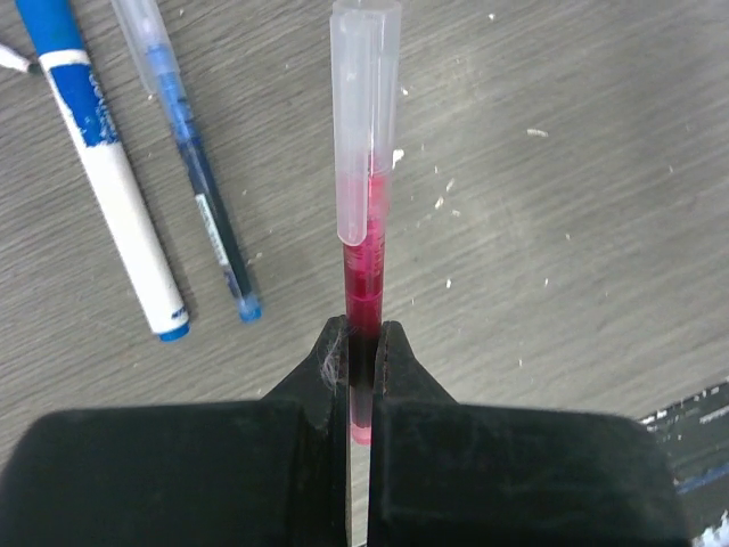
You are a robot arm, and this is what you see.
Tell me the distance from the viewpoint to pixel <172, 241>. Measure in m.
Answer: 0.186 metres, roughly.
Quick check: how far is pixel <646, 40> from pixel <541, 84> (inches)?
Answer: Approximately 1.9 inches.
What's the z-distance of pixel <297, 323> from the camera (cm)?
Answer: It's about 20.6 centimetres away.
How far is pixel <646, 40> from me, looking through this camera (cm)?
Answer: Roughly 18.7 centimetres.
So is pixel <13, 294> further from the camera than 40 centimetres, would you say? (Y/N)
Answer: N
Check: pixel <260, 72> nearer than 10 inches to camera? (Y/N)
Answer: Y
